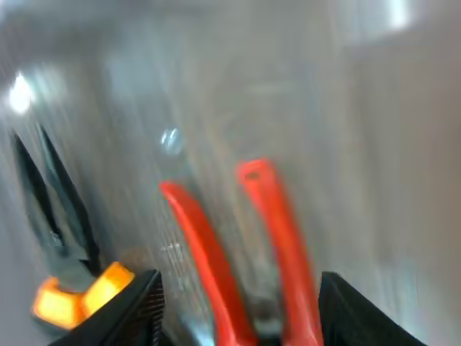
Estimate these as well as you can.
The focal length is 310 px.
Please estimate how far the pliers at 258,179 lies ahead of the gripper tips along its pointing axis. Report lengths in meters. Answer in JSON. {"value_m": 0.046}
